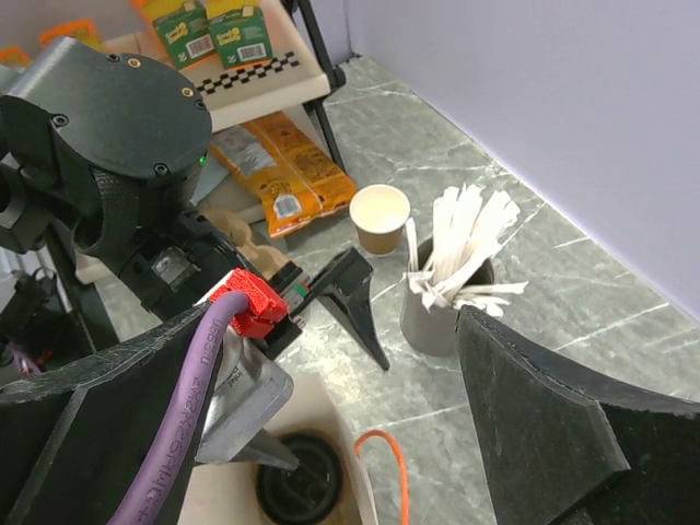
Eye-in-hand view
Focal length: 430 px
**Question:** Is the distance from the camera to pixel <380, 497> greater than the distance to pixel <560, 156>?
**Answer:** no

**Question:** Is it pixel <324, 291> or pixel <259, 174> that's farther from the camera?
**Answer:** pixel <259, 174>

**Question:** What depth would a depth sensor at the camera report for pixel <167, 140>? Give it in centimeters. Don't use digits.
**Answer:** seventeen centimetres

